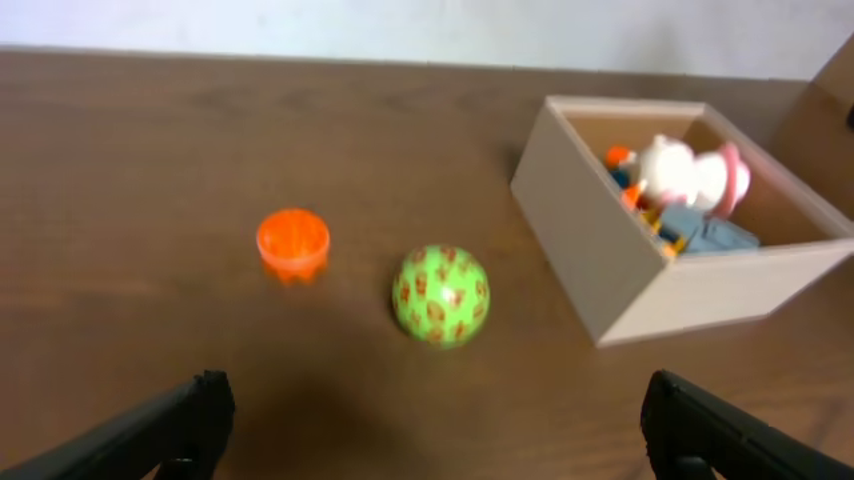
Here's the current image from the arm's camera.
<question>Which direction, left or right, would the green patterned ball @ (441, 294) need to go to end up on the other side of the orange disc @ (292, 240) as seen by the camera?</question>
<answer>Left.</answer>
<question>A tight bounding box around the green patterned ball @ (441, 294) must grow to also include the orange disc @ (292, 240). Which side edge has to be pushed outward, the left or right one?</question>
<answer>Left.</answer>
